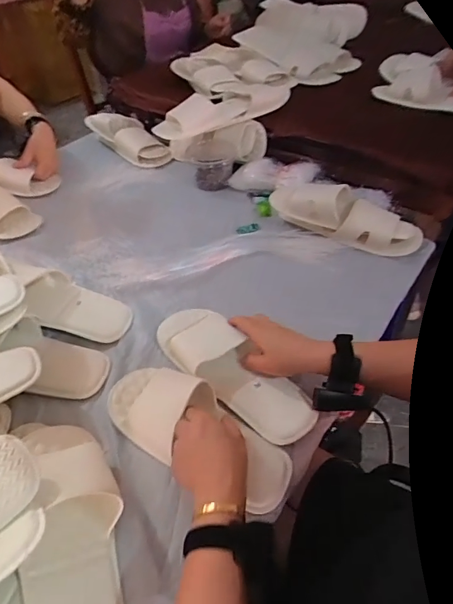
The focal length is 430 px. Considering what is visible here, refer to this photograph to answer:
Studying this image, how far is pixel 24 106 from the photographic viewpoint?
1077mm

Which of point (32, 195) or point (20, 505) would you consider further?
point (32, 195)

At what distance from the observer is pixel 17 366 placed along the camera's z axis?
1.869 ft

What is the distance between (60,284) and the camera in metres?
0.750

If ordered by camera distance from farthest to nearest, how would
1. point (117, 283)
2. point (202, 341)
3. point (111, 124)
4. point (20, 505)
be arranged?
point (111, 124), point (117, 283), point (202, 341), point (20, 505)

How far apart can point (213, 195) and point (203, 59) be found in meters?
0.472

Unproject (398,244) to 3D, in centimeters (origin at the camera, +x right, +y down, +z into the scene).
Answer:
(31.5, -10.5, 79.6)

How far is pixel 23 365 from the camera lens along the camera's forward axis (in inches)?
22.47

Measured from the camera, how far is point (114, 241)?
2.864ft

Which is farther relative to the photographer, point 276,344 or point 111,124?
point 111,124

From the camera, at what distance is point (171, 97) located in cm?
117.9

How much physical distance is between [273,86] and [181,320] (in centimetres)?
72.6

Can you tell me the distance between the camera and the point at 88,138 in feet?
3.866

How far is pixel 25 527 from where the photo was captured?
16.34 inches

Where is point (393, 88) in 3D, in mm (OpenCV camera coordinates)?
(404, -517, 1052)

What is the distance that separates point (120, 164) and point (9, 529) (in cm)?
90.0

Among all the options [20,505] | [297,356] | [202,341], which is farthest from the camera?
[202,341]

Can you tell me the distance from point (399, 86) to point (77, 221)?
0.821 metres

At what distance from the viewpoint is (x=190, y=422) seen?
0.507m

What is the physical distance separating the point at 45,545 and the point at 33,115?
983 millimetres

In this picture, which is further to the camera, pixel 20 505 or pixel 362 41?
pixel 362 41

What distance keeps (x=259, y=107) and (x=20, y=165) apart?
572mm

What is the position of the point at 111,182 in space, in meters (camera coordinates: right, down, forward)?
(-0.278, -0.288, 1.046)
